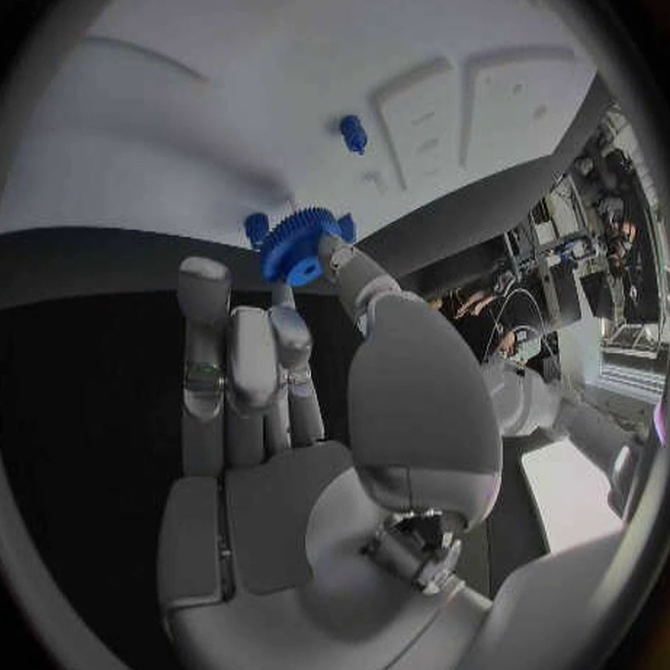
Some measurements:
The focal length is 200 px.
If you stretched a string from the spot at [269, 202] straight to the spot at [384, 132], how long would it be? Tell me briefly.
Measured point to point, the spot at [269, 202] and the spot at [384, 132] are 9.9 cm apart.
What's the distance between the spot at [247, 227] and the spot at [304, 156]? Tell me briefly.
The distance of the spot at [247, 227] from the spot at [304, 156] is about 7.0 cm.
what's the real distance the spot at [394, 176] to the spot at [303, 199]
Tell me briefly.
The estimated distance from the spot at [303, 199] to the spot at [394, 176] is 8.7 cm.
